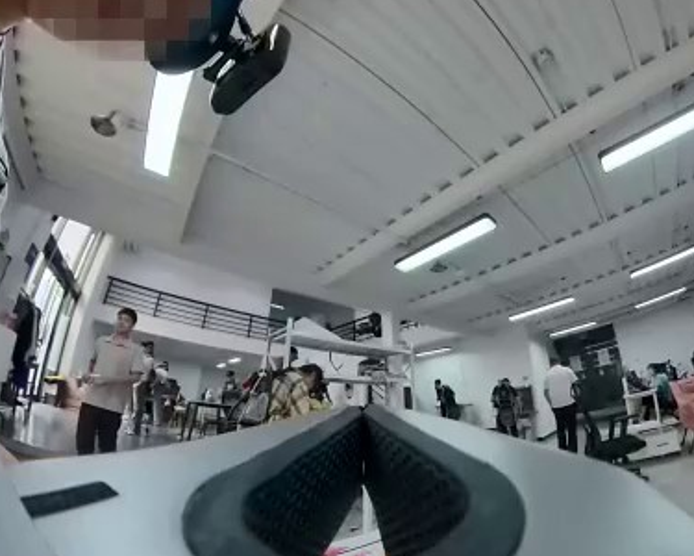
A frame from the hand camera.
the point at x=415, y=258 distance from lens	2.95 metres
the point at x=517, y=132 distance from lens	1.83 metres
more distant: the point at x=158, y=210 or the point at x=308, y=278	the point at x=308, y=278
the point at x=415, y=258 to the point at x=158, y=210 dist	2.99 metres
